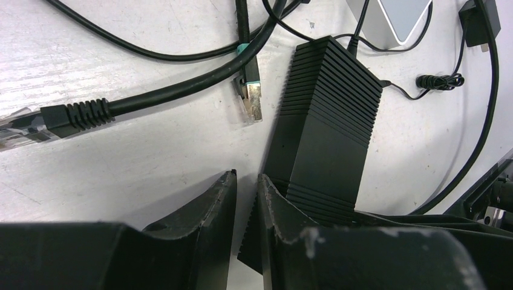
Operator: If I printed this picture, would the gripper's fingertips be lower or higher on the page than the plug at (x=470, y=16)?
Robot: lower
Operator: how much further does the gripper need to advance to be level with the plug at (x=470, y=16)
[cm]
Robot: about 23.6cm
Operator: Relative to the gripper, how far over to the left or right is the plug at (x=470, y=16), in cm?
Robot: right: 25.8cm
